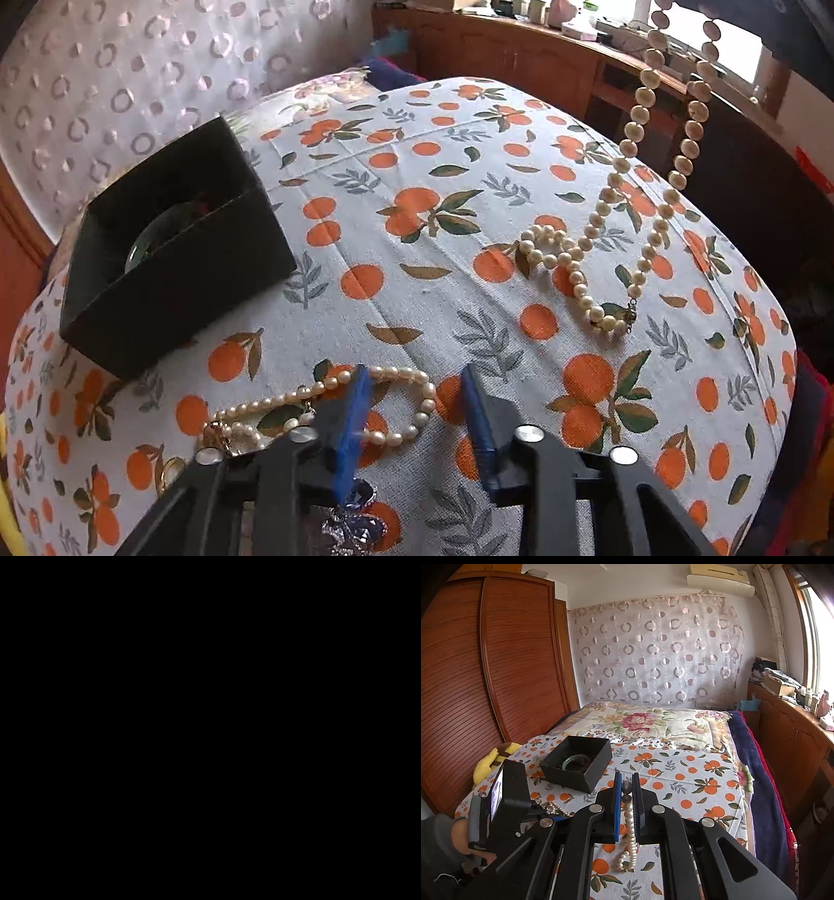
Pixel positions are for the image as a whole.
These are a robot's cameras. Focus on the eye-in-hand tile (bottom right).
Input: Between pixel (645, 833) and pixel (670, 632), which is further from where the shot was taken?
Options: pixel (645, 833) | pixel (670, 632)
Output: pixel (670, 632)
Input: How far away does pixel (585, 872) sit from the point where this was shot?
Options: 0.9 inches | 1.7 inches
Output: 1.7 inches
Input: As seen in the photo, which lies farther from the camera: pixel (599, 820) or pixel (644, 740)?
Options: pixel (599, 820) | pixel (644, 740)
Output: pixel (644, 740)
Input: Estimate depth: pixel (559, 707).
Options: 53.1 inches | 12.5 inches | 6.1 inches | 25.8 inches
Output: 53.1 inches
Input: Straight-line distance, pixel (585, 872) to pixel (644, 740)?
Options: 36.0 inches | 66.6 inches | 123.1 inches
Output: 36.0 inches
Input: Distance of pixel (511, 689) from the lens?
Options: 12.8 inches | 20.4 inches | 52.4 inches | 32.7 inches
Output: 32.7 inches
